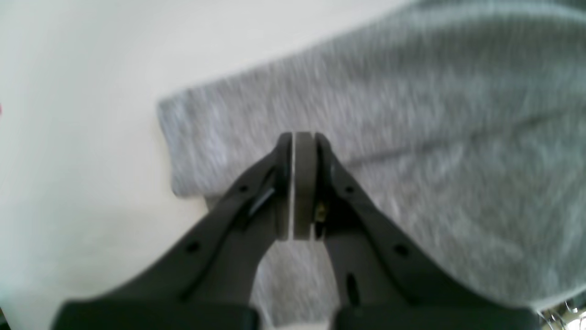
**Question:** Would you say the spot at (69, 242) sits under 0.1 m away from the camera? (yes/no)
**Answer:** no

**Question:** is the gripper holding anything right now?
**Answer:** no, the gripper doesn't seem to be holding anything; it's over the grey cloth.

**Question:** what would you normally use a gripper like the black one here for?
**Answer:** it's normally used for grabbing and moving objects.

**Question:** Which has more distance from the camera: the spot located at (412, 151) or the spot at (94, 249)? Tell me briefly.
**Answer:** Looks like the spot at (94, 249).

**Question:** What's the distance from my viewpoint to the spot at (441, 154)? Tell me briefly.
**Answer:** That's 0.162 m.

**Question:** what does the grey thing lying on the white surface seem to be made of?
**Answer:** soft fabric

